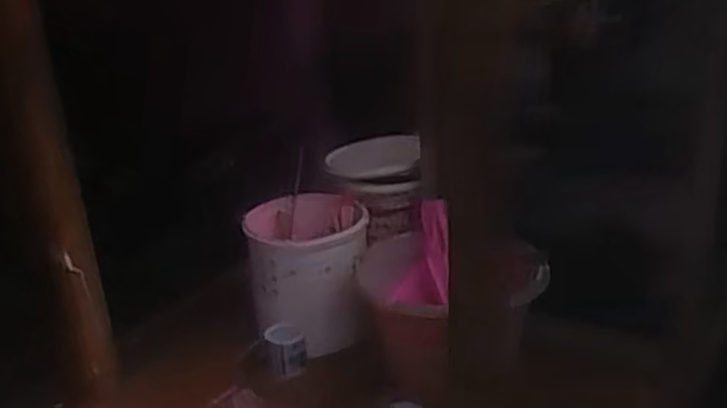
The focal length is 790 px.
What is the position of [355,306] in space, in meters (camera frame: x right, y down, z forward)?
(-0.012, 0.141, 1.086)

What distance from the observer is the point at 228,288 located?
1.35m

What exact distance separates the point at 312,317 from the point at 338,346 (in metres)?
0.06

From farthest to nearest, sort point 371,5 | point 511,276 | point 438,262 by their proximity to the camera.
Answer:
point 371,5 > point 438,262 > point 511,276

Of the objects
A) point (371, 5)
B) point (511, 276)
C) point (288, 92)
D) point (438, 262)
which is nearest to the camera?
point (511, 276)

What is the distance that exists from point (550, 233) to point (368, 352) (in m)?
0.50

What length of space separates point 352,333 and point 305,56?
0.61 metres

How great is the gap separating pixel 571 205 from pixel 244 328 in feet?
1.95

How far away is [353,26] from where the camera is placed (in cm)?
133.0

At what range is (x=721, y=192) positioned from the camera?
1.25 meters

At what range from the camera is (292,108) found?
165.7 centimetres

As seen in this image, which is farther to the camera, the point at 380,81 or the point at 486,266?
the point at 380,81

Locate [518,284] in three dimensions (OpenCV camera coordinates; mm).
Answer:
(186, 99, 972)

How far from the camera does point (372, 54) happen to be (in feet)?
4.52

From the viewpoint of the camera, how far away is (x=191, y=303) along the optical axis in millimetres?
1367

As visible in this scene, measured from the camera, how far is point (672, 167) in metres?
1.26

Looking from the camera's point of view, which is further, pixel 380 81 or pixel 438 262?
pixel 380 81

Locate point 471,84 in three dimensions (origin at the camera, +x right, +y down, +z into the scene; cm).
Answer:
(16.7, -18.5, 128.0)

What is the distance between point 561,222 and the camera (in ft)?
4.63

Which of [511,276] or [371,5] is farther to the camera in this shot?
[371,5]

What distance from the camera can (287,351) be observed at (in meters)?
1.09

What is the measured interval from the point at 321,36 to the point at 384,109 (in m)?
0.17
